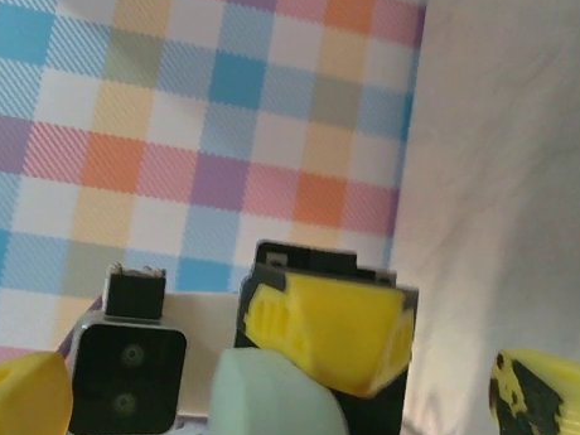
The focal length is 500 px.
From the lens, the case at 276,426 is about eleven centimetres away.
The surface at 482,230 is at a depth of sixty centimetres.
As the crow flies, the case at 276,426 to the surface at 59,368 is five centimetres.
